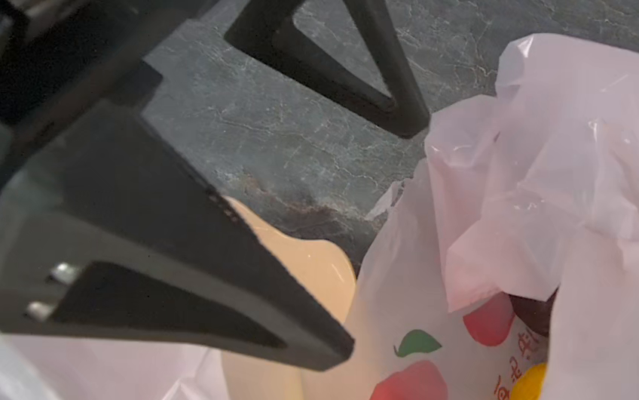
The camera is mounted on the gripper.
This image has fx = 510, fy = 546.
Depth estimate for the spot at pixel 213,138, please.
Roughly 0.485 meters from the viewpoint.
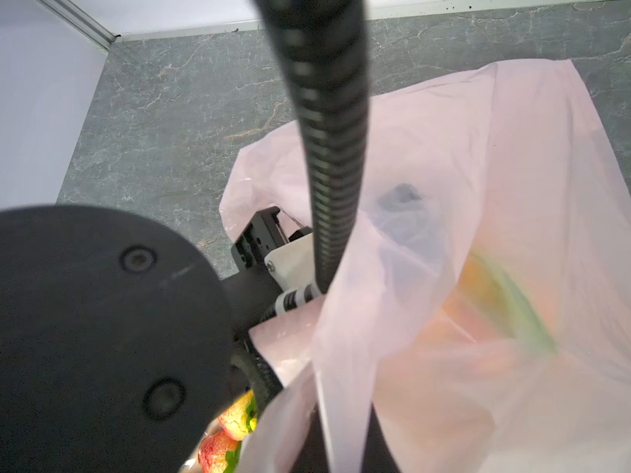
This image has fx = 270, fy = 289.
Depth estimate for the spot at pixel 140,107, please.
Roughly 0.546 meters from the viewpoint.
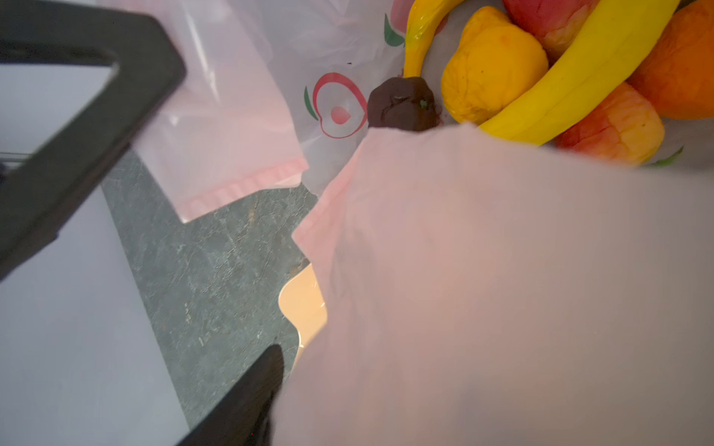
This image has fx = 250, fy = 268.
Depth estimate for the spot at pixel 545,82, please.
Roughly 0.143 meters from the viewpoint.
